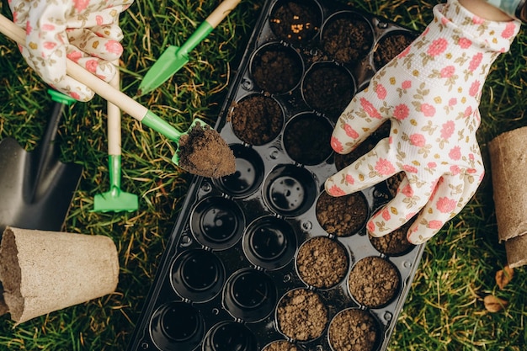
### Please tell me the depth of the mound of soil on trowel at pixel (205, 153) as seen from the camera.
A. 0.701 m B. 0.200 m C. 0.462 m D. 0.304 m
A. 0.701 m

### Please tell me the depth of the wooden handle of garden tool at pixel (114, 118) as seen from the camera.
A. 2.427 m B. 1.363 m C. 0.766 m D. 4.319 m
C. 0.766 m

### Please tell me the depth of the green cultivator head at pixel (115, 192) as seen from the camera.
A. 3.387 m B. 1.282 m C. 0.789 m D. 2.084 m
C. 0.789 m

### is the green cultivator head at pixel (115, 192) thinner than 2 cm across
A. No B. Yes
A. No

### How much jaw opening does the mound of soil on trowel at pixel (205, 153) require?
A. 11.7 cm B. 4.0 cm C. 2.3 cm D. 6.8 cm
B. 4.0 cm

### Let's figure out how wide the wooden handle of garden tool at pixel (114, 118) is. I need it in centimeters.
1.1 cm

